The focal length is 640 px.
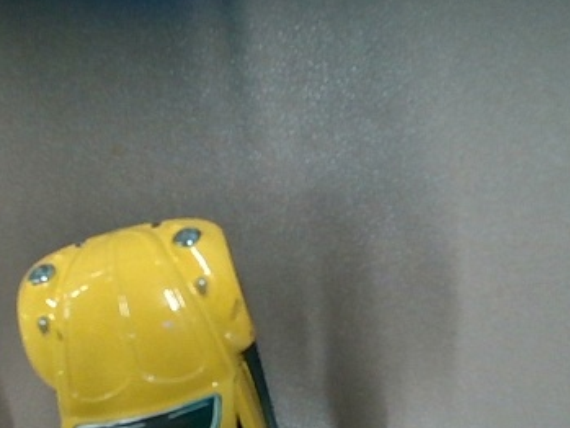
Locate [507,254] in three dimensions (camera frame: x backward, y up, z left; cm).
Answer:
(-15.1, -1.0, -5.1)

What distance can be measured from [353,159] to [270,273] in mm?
32

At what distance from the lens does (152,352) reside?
114 mm

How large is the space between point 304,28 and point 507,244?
0.067 m

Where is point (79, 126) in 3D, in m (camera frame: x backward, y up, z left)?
(-0.141, 0.019, 0.046)

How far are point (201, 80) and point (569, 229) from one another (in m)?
0.091

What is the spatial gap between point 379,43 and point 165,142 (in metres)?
0.052

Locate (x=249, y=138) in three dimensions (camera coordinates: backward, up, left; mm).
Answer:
(-144, 17, 8)

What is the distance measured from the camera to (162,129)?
5.61 inches

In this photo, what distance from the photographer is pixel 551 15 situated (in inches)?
5.78

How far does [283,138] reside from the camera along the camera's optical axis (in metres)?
0.145

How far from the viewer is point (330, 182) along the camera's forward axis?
0.480 feet

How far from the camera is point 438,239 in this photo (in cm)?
14.9

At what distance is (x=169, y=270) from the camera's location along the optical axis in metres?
0.118

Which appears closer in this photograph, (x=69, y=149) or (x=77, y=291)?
(x=77, y=291)

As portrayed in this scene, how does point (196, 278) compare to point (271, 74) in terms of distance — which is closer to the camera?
point (196, 278)

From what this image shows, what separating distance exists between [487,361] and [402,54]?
7.4cm

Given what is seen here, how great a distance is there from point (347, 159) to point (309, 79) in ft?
0.064

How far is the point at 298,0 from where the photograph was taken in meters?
0.142

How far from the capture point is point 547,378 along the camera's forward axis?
0.154 m
